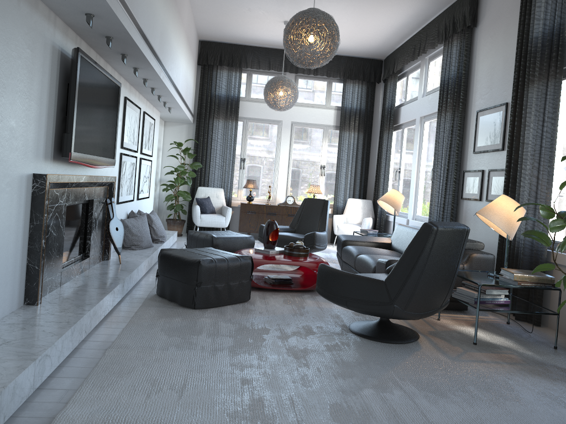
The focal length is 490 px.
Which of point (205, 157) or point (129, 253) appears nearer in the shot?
point (129, 253)

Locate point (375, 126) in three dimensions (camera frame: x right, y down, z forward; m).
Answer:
(1.65, -1.19, 8.77)

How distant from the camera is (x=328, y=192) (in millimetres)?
8729

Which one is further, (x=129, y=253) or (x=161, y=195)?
(x=161, y=195)

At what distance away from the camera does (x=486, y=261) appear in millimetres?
3996

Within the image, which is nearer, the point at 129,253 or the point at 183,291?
the point at 183,291

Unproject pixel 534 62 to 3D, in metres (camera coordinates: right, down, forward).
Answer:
(2.16, -1.12, 4.20)

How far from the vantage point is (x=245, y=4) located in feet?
21.3

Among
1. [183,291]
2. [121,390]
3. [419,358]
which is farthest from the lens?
[183,291]

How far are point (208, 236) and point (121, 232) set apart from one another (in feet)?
3.39

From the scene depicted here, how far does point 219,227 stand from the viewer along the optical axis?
307 inches

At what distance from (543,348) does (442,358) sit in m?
0.89

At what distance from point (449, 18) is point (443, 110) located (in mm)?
1113

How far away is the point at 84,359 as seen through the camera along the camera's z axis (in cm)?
250

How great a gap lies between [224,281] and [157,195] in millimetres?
4948

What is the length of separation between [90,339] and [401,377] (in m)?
1.73

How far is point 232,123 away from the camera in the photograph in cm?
838

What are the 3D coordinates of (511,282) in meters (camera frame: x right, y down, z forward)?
(1.58, 0.62, 3.39)

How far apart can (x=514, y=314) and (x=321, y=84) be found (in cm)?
554

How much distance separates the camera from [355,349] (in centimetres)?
296

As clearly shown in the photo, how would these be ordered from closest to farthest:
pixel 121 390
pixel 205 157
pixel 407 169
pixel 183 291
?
pixel 121 390, pixel 183 291, pixel 407 169, pixel 205 157

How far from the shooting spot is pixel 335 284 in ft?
10.5

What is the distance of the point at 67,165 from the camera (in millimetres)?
3386
